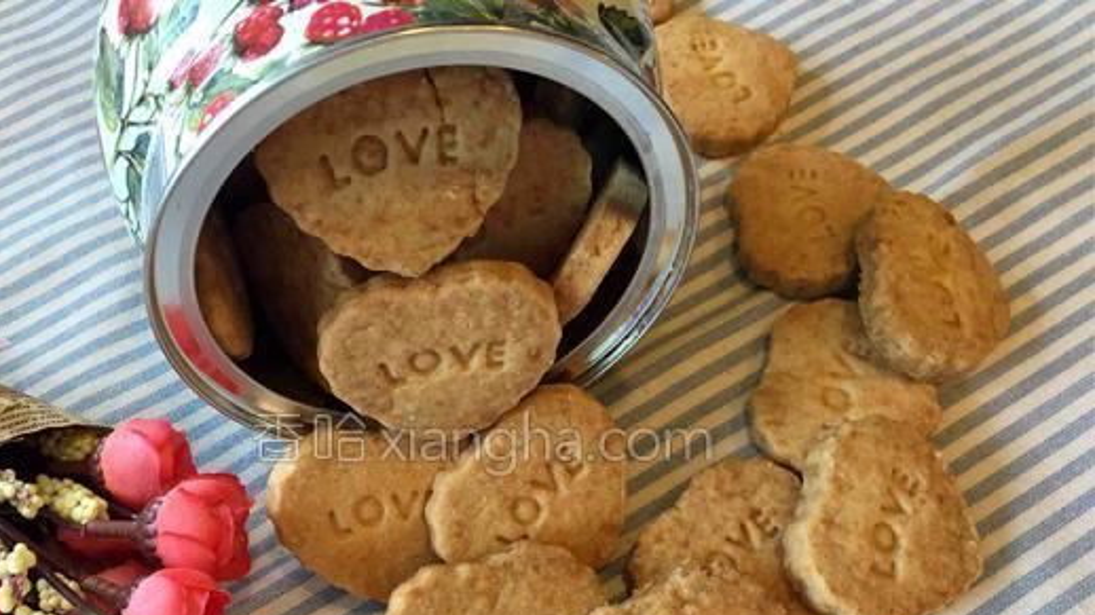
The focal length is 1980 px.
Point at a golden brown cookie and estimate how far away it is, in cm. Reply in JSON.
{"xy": [398, 163], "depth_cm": 39.5}
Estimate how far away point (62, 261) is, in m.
0.490
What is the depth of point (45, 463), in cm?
43.2
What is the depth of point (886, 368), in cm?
46.3
